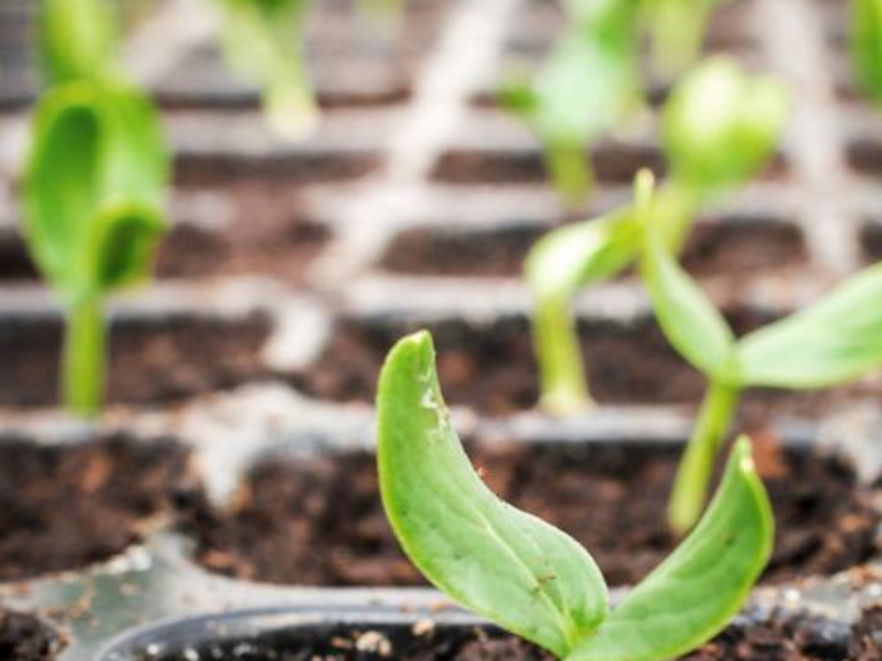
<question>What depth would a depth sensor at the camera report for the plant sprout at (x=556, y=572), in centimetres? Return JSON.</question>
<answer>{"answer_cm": 22.3}</answer>
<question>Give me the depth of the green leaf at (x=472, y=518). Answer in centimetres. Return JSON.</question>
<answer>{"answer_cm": 22.2}</answer>
